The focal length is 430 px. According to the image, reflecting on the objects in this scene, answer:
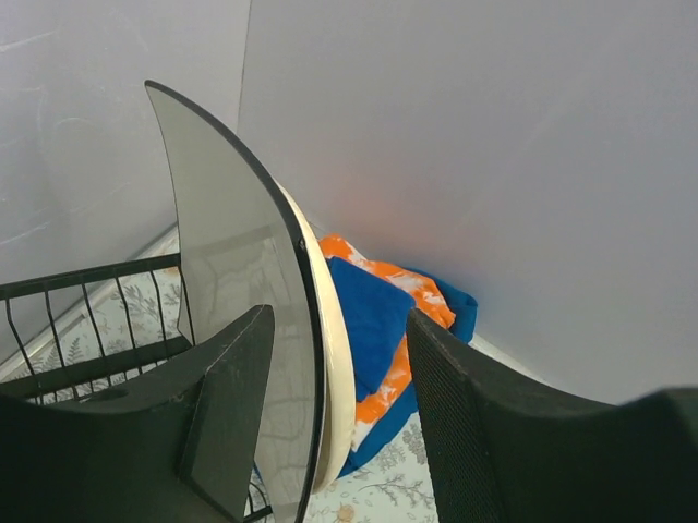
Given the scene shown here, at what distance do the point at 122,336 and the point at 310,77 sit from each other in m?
0.416

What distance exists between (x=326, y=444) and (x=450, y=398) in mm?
129

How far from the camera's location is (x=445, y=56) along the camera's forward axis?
1.515 ft

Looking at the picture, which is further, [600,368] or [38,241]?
[600,368]

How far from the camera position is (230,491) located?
96mm

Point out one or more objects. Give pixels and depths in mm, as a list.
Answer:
- grey dark-rimmed plate [235,272]: 232 mm
- cream plate [336,371]: 181 mm

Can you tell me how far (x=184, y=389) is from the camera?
7.6cm

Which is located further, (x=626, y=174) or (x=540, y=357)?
(x=540, y=357)

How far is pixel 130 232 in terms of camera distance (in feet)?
1.956

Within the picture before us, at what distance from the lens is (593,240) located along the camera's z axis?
1.660ft

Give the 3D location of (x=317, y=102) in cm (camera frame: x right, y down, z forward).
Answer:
(-3.1, -22.2, 58.3)

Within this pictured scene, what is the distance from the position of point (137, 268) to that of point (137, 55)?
0.778ft

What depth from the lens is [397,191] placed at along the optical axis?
0.609 m

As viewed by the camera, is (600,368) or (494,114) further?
(600,368)

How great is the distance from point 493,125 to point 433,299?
0.255 metres

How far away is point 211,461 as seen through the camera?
8.2 centimetres

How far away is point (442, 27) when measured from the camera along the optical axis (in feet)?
1.462

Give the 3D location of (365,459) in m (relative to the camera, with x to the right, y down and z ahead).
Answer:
(0.031, 0.232, 0.510)
